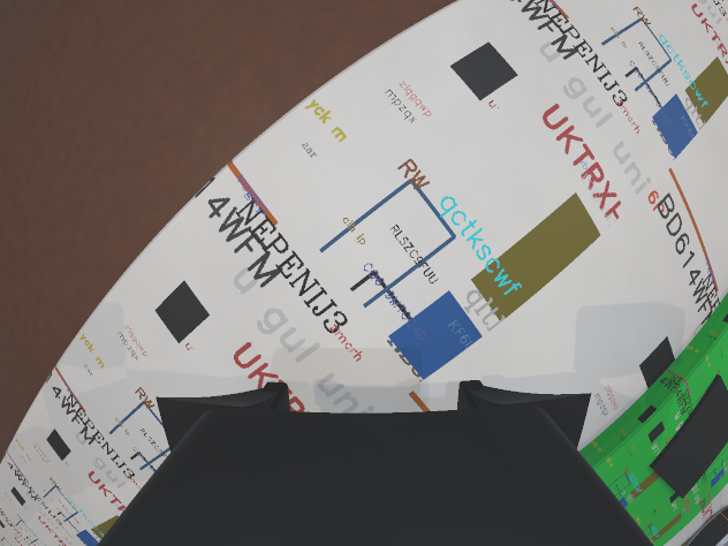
Input: What's the camera's distance to the book at <657, 427>?
A) 13 cm B) 19 cm
Output: A)
Input: i need the depth for the tile at <697, 440>
A) 13 cm B) 41 cm C) 19 cm D) 27 cm
Output: A)
Input: From the camera, how far is the surface at <316, 271>?
A) 24 cm B) 14 cm
Output: B)
Input: Depth to the surface at <115, 482>, please.
A) 7 cm B) 4 cm C) 17 cm D) 10 cm
Output: C)
Input: From the camera, how far is the surface at <533, 23>?
A) 12 cm B) 25 cm
Output: A)
Input: Is the surface at <112, 108> less than 230 cm from the camera?
A) Yes B) No
Output: A)
Input: Next, the distance between the book at <657, 427> and the surface at <533, 23>.
A) 58 cm B) 35 cm C) 21 cm D) 13 cm
Output: C)
Input: How far back from the lens is the surface at <583, 157>?
A) 21 cm B) 13 cm
Output: B)
